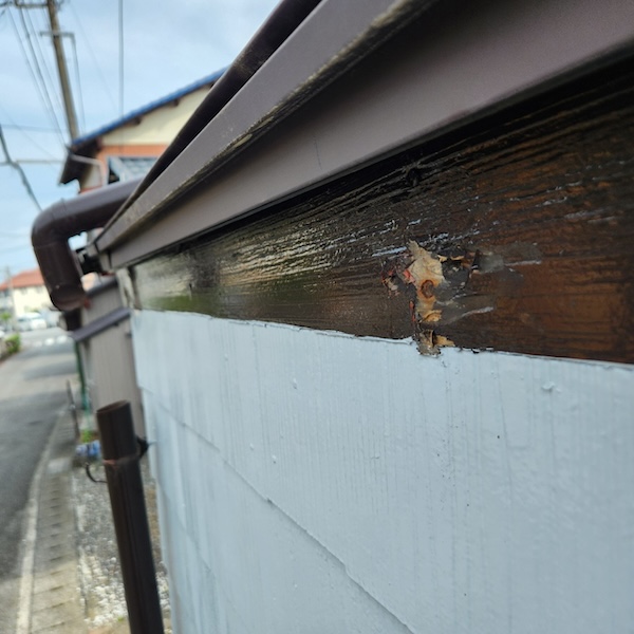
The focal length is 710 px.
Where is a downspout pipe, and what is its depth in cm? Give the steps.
Pixel: (64, 229)
Edge pixels: (47, 288), (107, 185)
Size in pixels = √((107 - 47)² + (288 - 185)²) = 119 px
Real size ≈ 18.0 cm
Depth = focal length × real size / size in pixels = 710 × 18.0 / 119 = 107.4 cm
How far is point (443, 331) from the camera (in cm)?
62.0
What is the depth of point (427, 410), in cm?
62.5
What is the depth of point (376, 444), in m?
0.65
